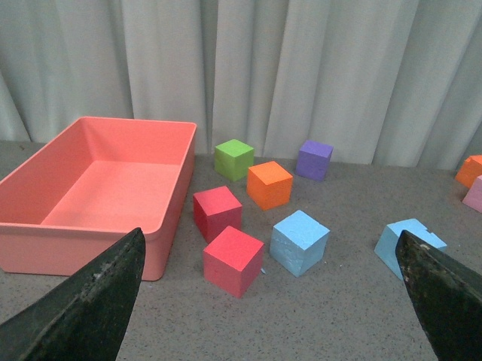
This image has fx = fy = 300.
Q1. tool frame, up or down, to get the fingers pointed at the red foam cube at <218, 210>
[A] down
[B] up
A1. A

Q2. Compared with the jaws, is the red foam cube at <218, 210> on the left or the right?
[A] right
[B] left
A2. B

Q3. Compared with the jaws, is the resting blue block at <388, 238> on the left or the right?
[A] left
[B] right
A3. B

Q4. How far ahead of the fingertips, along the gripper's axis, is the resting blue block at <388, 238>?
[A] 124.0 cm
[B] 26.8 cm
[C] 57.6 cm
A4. B

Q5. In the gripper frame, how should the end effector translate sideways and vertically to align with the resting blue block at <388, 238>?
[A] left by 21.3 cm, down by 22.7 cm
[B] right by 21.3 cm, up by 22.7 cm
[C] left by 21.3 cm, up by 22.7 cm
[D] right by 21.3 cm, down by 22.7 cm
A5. D

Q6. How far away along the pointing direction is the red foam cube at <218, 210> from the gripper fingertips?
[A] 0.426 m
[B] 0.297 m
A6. B

